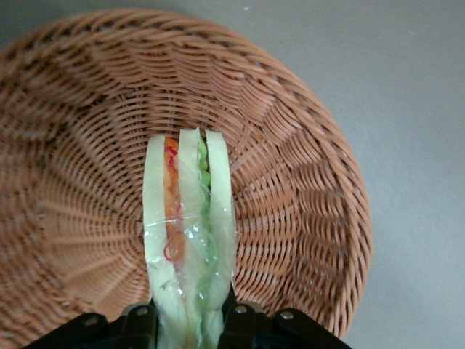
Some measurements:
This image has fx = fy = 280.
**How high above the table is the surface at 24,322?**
4.1 centimetres

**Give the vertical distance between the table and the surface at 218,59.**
4.8 centimetres

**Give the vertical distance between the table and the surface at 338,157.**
4.9 centimetres

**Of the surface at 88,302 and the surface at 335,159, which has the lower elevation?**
the surface at 88,302

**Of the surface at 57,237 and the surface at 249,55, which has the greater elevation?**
the surface at 249,55

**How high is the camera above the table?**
21.8 centimetres

